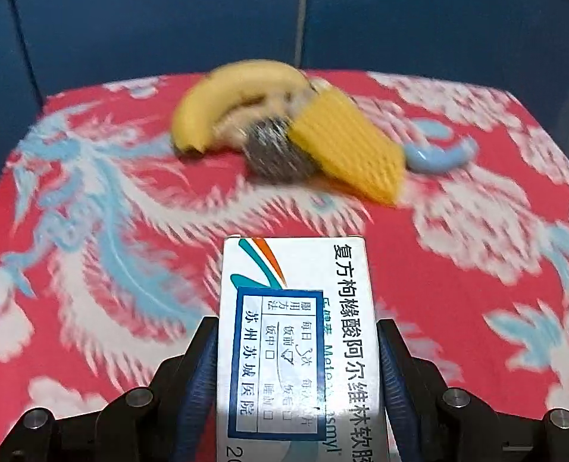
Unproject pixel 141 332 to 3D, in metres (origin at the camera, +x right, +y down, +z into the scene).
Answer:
(-0.076, 0.053, 0.180)

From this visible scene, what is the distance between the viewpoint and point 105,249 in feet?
0.698

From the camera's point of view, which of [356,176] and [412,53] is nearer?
[356,176]

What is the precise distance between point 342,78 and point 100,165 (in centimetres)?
25.6

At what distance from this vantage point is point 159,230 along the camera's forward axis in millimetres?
225

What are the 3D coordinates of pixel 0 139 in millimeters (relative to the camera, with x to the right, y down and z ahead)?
(-431, -137, 421)

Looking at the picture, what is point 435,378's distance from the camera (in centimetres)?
8.6

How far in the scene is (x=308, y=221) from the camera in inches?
9.20

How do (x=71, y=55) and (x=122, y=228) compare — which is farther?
(x=71, y=55)

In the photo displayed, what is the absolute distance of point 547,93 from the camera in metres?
0.667

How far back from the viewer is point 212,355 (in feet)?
0.345

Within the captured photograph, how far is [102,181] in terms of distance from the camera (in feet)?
0.828

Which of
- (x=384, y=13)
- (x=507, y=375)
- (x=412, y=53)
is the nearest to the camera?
(x=507, y=375)

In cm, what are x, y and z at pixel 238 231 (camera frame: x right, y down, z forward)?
(-2.8, 0.1, 22.6)

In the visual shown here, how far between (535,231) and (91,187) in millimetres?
341

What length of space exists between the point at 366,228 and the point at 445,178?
9.1 cm

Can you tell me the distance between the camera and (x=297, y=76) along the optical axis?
31.4 centimetres

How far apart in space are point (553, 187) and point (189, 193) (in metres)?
0.318

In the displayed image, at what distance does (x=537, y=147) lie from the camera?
1.037 feet

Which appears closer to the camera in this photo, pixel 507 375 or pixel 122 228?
pixel 507 375

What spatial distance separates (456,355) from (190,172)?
0.213 metres

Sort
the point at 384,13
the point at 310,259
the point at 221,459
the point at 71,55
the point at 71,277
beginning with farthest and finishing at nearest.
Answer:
the point at 384,13 → the point at 71,55 → the point at 71,277 → the point at 310,259 → the point at 221,459

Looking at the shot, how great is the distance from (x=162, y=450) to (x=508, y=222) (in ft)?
0.882
